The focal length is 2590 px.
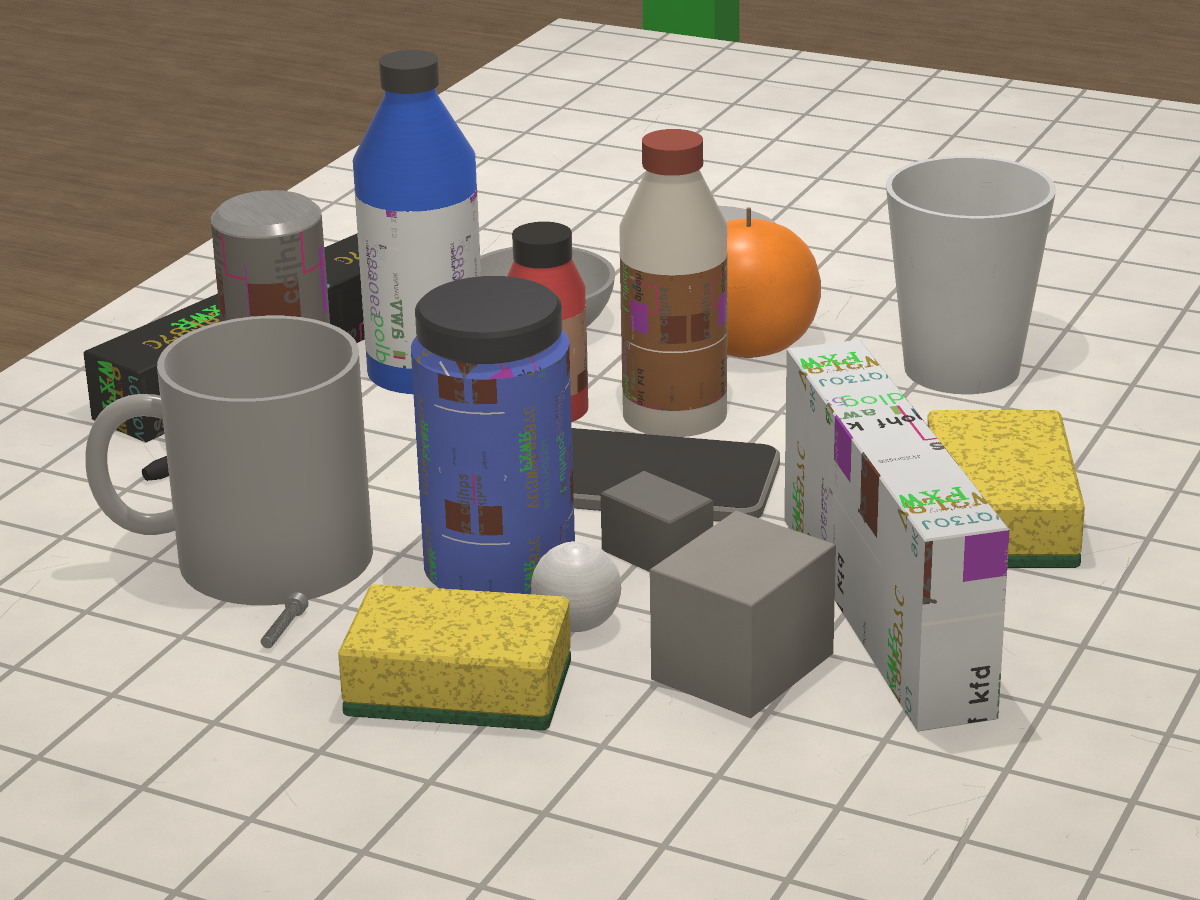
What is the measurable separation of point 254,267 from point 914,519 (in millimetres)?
363

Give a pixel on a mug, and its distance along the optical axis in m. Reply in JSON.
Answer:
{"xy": [255, 459], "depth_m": 1.136}

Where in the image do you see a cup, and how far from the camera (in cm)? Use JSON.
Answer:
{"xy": [967, 267], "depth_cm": 130.4}

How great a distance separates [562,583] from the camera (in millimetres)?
1121

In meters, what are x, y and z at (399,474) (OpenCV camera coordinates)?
(-0.099, 0.012, 1.281)

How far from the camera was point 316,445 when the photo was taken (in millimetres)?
1144

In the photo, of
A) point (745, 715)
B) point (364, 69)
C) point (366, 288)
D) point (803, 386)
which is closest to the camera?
point (745, 715)

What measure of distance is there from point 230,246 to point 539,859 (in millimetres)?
374

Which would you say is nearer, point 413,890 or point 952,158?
point 413,890

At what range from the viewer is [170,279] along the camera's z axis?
1.50 metres

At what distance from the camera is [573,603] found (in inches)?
44.15

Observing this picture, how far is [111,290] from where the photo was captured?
3.54 metres

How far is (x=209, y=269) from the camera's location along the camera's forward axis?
1.51 metres

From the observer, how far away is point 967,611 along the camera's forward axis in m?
1.05

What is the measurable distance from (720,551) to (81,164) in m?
3.04

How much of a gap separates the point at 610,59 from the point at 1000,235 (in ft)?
1.96

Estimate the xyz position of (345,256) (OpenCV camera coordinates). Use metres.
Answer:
(-0.140, -0.107, 1.424)

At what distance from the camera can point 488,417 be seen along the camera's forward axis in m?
1.11

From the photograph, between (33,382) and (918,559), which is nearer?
(918,559)
